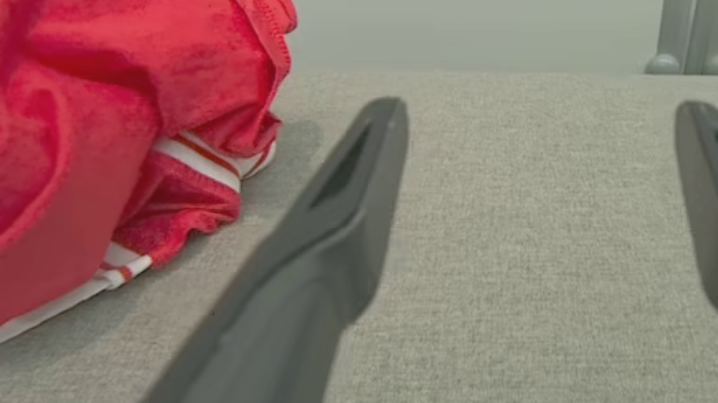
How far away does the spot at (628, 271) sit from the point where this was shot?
around 27.0 centimetres

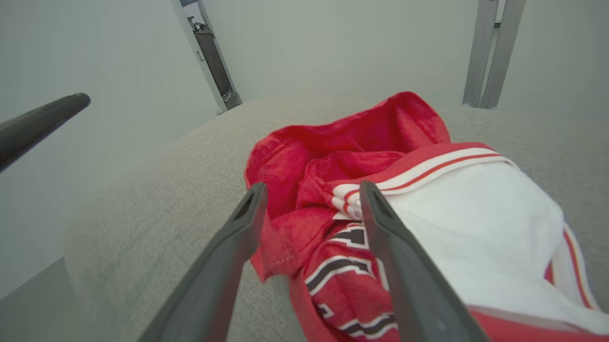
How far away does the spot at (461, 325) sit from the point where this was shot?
around 5.2 centimetres

